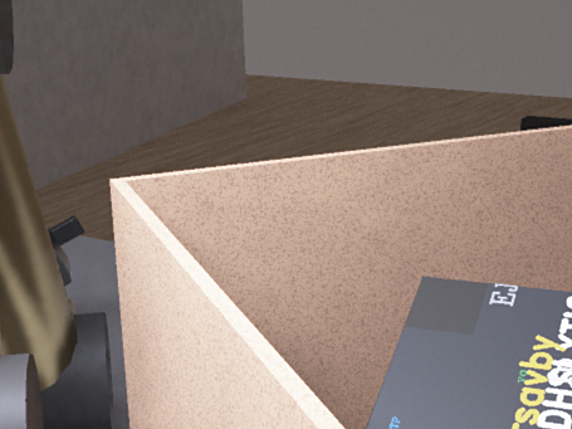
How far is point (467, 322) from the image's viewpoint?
44.7 cm

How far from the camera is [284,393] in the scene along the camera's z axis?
0.276 metres

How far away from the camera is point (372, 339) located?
1.773 ft

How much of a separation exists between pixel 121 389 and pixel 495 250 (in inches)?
13.69

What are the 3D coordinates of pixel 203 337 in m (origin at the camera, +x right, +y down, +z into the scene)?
(-0.026, 0.039, 0.353)

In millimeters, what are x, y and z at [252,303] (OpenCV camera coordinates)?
(-16, 41, 514)

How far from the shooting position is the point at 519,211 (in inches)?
21.65

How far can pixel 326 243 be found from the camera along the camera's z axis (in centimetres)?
51.9

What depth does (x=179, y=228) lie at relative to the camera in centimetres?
49.3

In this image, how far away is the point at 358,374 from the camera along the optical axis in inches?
21.37

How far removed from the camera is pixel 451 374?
0.428 meters

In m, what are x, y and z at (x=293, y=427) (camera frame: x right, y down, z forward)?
(0.002, 0.051, 0.273)

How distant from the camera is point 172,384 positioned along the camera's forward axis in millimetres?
408
